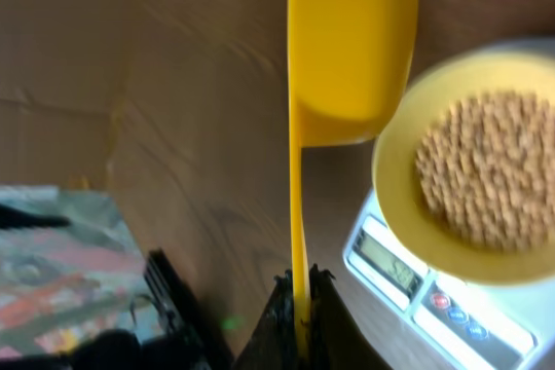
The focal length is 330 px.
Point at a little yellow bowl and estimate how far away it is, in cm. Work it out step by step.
Position in the image: (521, 71)
Edge pixels: (499, 50), (499, 284)
Size in the image = 284 - 50 = 234 px
Actual size ≈ 11.6 cm
Depth = focal length × actual size / size in the image = 330 × 11.6 / 234 = 16.4 cm
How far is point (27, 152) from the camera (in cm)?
73.7
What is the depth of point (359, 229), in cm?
29.8
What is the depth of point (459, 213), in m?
0.207
